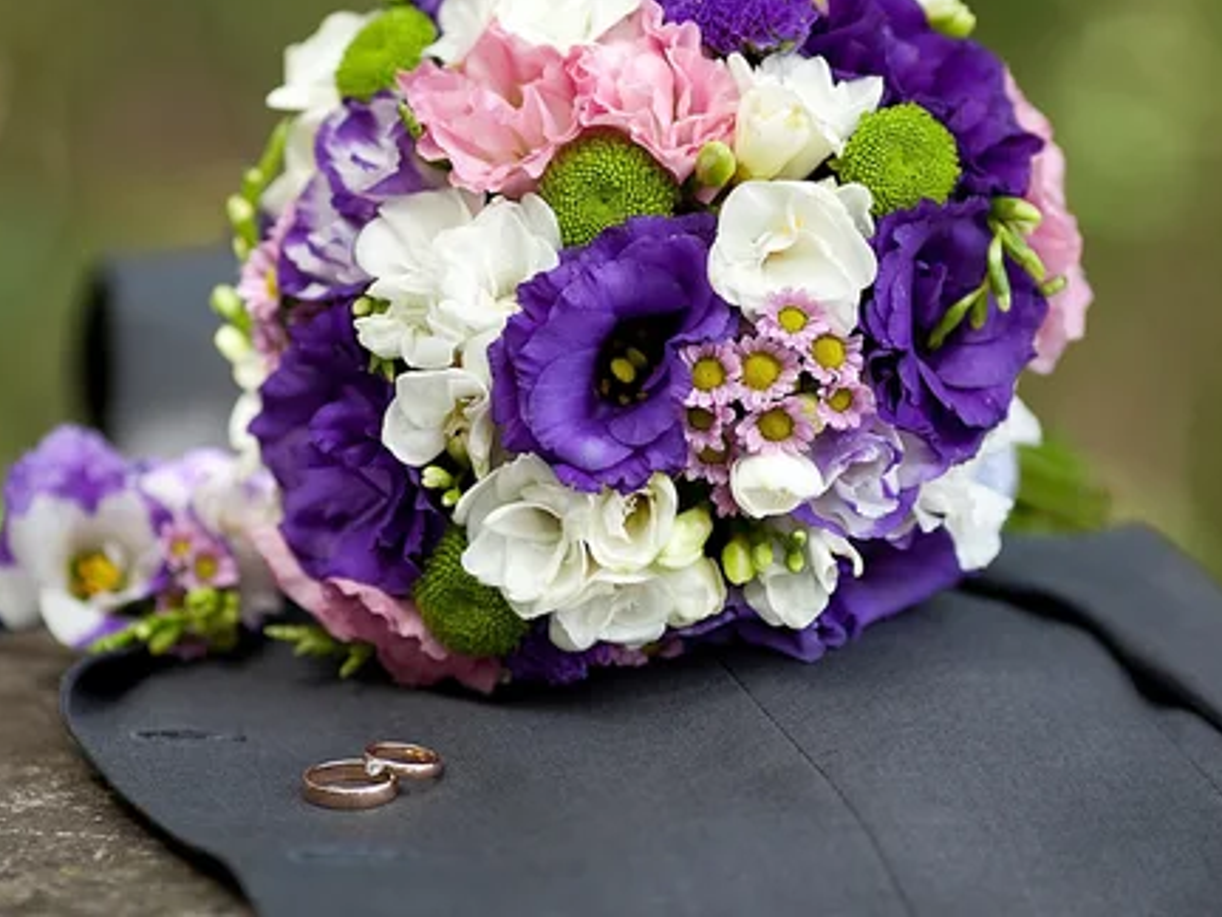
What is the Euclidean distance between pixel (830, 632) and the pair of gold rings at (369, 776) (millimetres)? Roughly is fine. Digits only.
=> 123
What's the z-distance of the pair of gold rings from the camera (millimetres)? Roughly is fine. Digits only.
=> 710
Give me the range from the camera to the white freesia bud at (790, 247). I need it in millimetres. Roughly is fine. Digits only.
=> 732
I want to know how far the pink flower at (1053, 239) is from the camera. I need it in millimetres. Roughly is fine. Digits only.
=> 782
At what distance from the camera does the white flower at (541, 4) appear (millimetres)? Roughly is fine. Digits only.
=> 766
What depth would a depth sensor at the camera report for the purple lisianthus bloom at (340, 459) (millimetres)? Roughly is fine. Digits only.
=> 775
